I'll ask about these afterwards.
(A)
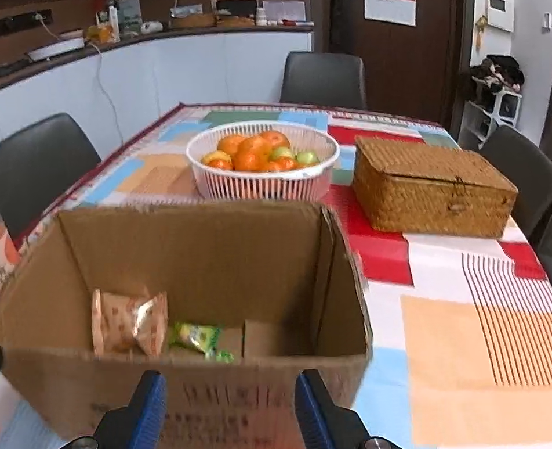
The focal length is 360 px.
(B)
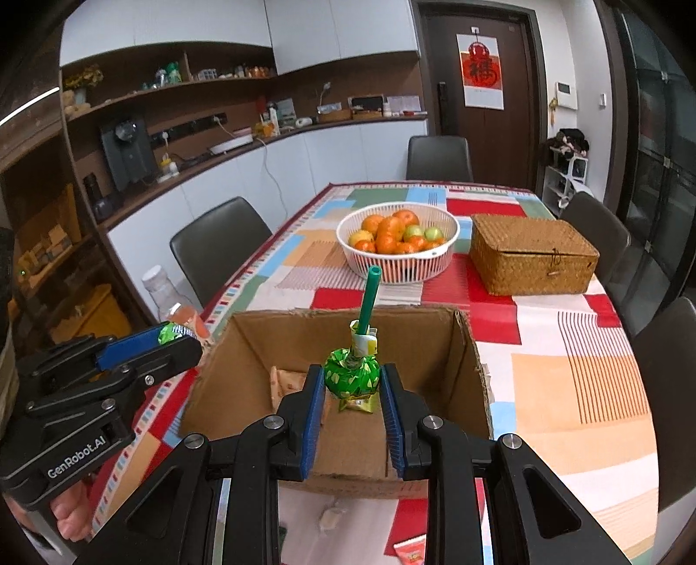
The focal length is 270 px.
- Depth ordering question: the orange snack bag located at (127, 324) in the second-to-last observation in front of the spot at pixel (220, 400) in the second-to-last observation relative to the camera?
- No.
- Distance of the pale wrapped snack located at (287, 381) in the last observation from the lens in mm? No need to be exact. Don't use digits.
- Three hundred five millimetres.
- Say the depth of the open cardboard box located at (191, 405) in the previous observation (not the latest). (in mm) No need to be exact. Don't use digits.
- One hundred seventy-five millimetres.
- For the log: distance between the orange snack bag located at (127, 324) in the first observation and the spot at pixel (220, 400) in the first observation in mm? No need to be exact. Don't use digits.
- One hundred sixty-two millimetres.
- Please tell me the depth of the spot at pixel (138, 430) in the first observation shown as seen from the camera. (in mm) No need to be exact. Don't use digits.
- Seventy-five millimetres.
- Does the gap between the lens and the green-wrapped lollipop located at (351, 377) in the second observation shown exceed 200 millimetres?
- No.
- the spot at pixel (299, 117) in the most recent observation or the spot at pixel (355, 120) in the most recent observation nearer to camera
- The spot at pixel (355, 120) in the most recent observation.
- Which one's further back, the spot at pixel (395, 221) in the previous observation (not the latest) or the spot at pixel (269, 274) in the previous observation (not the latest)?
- The spot at pixel (395, 221) in the previous observation (not the latest).
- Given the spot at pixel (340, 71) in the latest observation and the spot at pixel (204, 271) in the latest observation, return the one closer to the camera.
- The spot at pixel (204, 271) in the latest observation.
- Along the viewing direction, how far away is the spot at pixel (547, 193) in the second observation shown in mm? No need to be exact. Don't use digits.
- One thousand six hundred eighteen millimetres.
